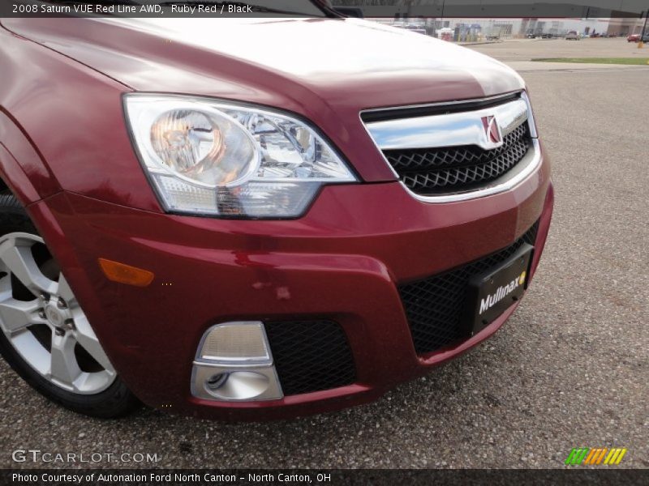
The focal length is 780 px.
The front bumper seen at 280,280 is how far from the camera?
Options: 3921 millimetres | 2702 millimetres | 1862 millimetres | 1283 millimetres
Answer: 1862 millimetres
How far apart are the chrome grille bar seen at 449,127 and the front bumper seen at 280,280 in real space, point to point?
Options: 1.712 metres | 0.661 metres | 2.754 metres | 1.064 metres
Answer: 0.661 metres
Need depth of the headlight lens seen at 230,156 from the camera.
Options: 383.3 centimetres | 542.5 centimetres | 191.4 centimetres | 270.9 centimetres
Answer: 191.4 centimetres
